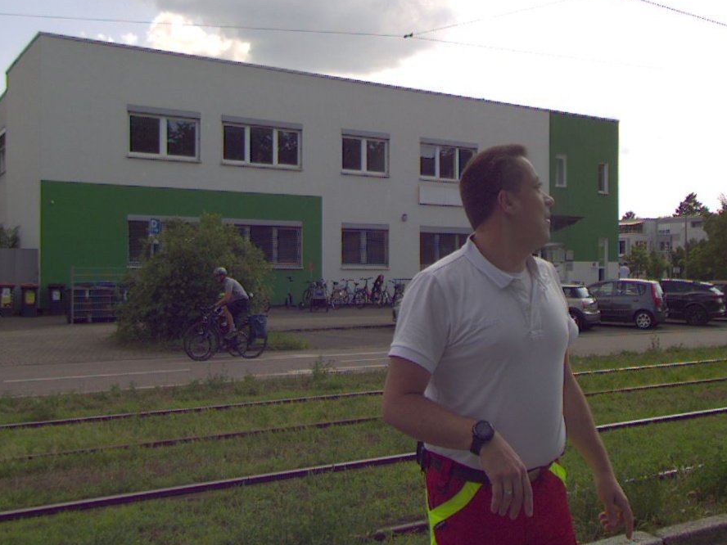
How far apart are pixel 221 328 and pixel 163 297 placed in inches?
101

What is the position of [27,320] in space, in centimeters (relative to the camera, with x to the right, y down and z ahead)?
(-962, 131, 2278)

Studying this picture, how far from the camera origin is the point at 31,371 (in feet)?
41.0

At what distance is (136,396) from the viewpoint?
8.81m

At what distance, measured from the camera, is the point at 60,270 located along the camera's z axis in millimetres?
27353

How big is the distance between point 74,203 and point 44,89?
3.80 m

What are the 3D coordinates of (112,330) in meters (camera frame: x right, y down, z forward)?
(-6.24, 1.37, 19.86)

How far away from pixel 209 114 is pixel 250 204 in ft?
12.0

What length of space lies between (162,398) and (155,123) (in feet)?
72.8

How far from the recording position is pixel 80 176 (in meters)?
27.7

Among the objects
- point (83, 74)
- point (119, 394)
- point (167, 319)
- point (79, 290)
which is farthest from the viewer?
point (83, 74)

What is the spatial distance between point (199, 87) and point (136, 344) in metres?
15.2

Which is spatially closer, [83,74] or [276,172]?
[83,74]

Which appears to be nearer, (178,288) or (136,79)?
(178,288)

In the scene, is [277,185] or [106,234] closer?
[106,234]

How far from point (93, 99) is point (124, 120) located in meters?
1.31

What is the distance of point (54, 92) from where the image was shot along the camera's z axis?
2719cm

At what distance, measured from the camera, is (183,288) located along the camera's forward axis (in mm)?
18130

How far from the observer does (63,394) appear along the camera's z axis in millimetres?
9004

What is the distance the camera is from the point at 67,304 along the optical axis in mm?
23350

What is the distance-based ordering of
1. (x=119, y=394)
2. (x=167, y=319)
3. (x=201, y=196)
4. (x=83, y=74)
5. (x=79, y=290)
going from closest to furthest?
(x=119, y=394)
(x=167, y=319)
(x=79, y=290)
(x=83, y=74)
(x=201, y=196)

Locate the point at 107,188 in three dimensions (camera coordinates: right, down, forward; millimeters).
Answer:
(-9078, -2847, 28254)

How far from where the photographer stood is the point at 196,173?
30.1 m
